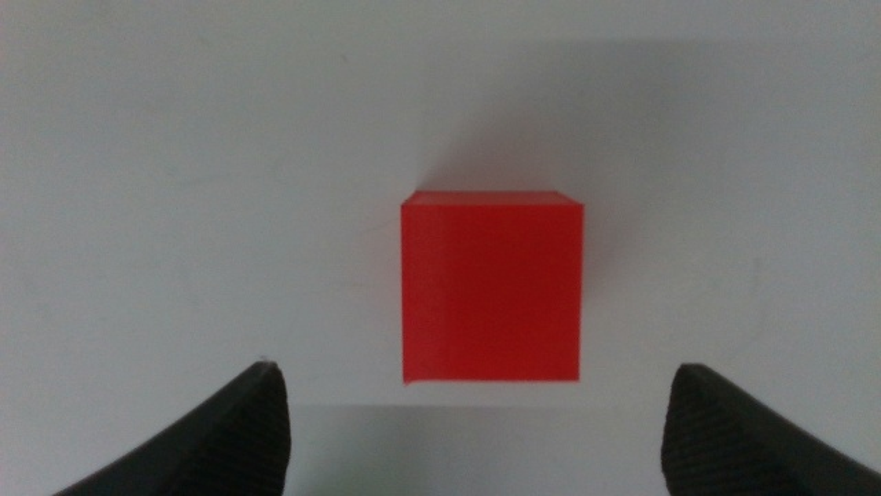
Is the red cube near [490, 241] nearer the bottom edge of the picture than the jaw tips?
no
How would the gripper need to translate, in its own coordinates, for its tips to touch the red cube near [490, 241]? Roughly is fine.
1 cm to the right, then 1 cm up, then 6 cm forward
